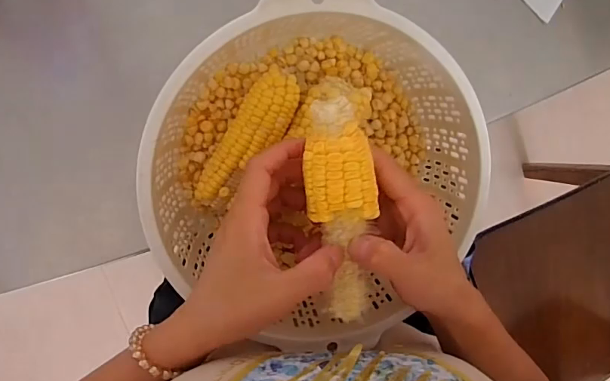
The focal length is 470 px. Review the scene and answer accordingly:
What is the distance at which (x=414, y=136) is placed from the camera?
1.276 feet

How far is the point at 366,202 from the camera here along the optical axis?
0.897 feet

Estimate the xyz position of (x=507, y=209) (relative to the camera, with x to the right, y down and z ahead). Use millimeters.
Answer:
(524, 60, 1125)

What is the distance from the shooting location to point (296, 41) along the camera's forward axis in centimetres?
35.3

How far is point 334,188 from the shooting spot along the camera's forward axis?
0.268 meters

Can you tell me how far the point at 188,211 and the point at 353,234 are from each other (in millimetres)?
152

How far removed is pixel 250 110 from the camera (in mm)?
326

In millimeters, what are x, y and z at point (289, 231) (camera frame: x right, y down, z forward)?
(-10, 28, 326)

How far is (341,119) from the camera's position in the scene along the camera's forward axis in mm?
267

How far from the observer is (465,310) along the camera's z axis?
0.298 metres

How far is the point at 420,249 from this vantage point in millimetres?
284

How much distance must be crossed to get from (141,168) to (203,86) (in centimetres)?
9.4

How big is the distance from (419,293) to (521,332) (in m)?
0.511

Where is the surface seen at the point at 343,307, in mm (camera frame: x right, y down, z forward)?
(26, 75, 291)

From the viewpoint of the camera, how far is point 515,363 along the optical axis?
0.324m
